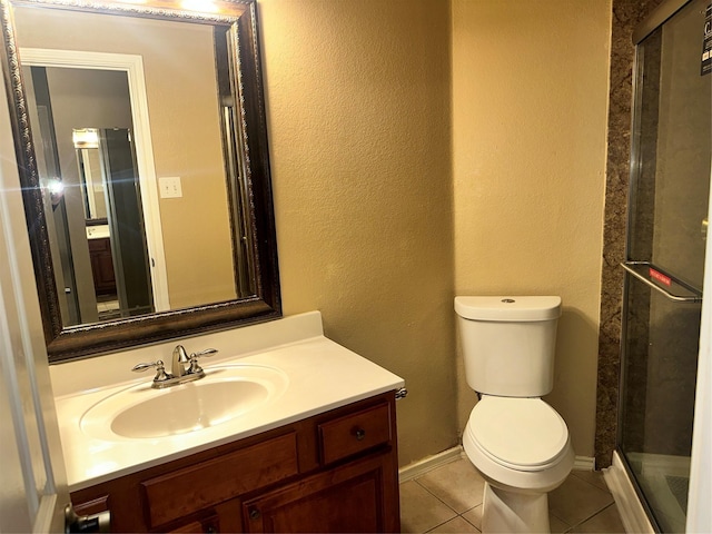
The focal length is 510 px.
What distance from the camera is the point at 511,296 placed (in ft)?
7.19

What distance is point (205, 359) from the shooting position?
1.70 m

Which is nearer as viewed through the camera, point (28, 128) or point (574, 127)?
point (28, 128)

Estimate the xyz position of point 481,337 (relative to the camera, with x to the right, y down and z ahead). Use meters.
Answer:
(0.50, 0.28, 2.06)

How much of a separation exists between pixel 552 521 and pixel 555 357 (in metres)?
0.65

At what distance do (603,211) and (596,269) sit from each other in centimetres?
24

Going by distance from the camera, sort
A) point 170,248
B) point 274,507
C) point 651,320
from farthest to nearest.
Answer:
point 651,320, point 170,248, point 274,507

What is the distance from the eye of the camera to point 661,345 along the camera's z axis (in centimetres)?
195

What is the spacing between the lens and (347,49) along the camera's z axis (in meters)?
1.86

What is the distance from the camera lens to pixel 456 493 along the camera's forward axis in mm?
2164

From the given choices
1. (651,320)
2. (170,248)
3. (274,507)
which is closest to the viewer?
(274,507)

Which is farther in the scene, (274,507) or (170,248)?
(170,248)

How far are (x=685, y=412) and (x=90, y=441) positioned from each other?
1887 millimetres

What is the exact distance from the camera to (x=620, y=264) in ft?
6.97

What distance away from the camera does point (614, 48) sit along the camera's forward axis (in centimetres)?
198

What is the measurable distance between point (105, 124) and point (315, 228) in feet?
2.46

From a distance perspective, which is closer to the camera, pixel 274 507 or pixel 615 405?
pixel 274 507

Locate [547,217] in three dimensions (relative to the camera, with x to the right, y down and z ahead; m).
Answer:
(0.80, -0.21, 2.14)

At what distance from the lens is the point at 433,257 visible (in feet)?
7.15

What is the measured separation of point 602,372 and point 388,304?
39.0 inches

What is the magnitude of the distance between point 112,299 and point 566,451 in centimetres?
152

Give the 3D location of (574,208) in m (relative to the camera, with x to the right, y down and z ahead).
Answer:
(0.90, -0.24, 2.11)

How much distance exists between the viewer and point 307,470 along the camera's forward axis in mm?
1385
